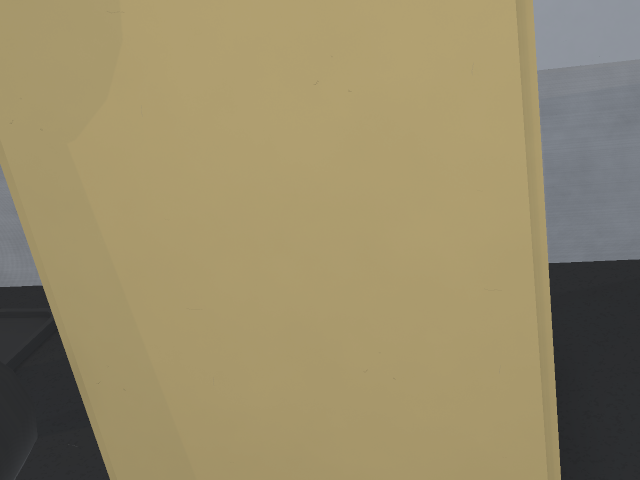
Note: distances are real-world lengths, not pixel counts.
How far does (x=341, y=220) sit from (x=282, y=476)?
170 millimetres

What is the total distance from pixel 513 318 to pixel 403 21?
6.11 inches

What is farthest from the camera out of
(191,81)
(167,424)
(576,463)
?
(576,463)

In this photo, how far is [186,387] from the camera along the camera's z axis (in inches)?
17.71

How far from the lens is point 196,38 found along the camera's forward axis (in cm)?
36.2

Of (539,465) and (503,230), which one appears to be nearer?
(503,230)

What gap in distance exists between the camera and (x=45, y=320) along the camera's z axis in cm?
81.7

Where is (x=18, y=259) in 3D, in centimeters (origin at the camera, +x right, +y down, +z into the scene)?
(-49.7, 3.2, 131.2)

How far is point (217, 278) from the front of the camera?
415mm

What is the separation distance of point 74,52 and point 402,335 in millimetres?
213

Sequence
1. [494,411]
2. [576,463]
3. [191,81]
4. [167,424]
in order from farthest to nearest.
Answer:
[576,463] > [167,424] > [494,411] > [191,81]

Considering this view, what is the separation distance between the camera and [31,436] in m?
0.445

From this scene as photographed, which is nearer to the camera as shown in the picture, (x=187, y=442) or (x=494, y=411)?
(x=494, y=411)

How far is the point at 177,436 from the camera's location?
1.531ft

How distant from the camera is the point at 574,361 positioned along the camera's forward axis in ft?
1.982

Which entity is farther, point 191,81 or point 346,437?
point 346,437

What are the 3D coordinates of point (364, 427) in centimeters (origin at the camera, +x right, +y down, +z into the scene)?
(2.5, 10.4, 44.0)

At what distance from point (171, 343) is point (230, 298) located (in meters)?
0.047

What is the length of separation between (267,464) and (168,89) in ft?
0.735

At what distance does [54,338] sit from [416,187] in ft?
1.722

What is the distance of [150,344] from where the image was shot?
44.1 centimetres

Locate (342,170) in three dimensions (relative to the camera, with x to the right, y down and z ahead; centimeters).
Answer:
(1.1, -3.3, 37.8)

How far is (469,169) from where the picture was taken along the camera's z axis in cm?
36.7
